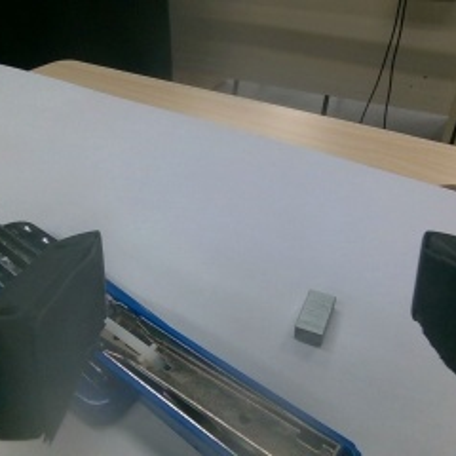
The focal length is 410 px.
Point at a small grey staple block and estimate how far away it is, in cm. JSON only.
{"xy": [314, 316], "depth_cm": 18.7}
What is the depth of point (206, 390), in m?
0.13
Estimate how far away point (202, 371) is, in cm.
13.7
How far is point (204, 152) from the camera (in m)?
0.32
